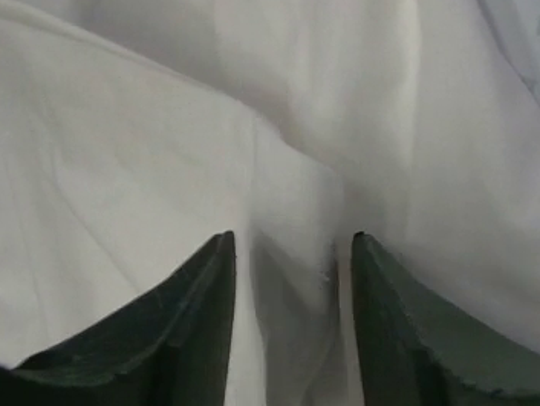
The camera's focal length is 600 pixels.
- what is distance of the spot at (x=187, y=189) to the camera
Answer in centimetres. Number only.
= 18.5
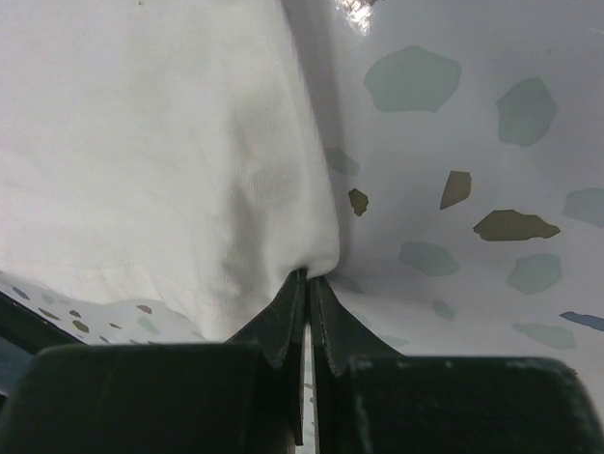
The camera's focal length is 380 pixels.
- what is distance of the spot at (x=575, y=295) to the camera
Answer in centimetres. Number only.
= 11.1
